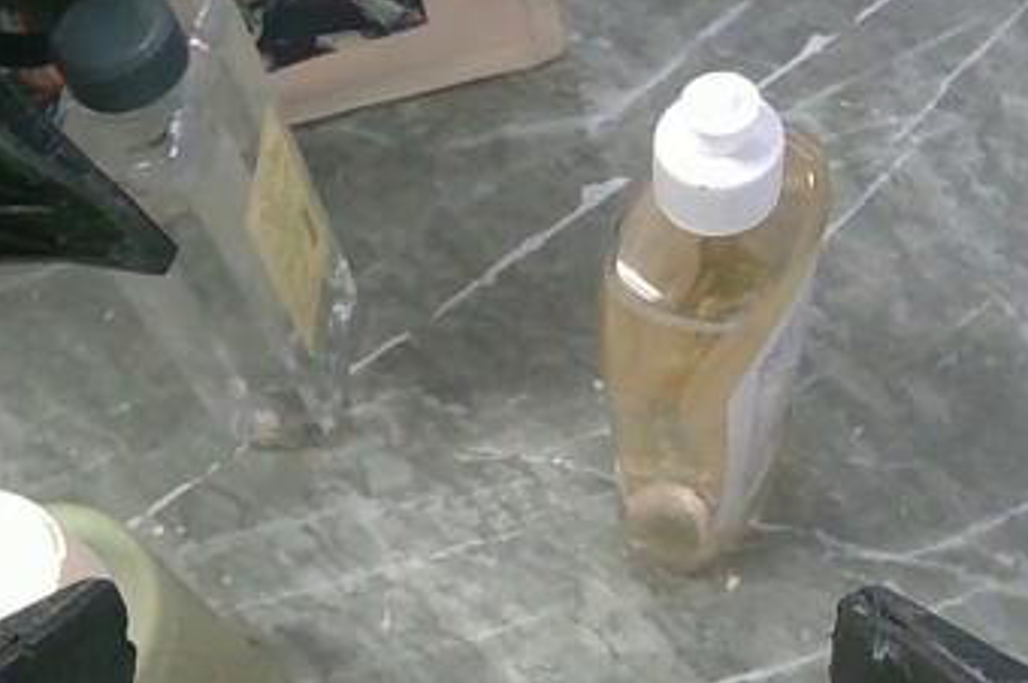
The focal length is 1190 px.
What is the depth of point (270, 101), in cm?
37.2
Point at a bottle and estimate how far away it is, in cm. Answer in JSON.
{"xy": [715, 261], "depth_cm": 28.8}
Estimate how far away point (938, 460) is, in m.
0.427
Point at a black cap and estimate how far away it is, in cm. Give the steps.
Pixel: (116, 40)
Edges: (63, 77), (177, 20)
Apparent span = sqrt((177 - 63)^2 + (77 - 20)^2) = 127 px
True span ≈ 3.4 cm
Distance = focal length * true span / apparent span = 1190 * 3.4 / 127 = 31.9 cm
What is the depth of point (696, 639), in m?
0.409
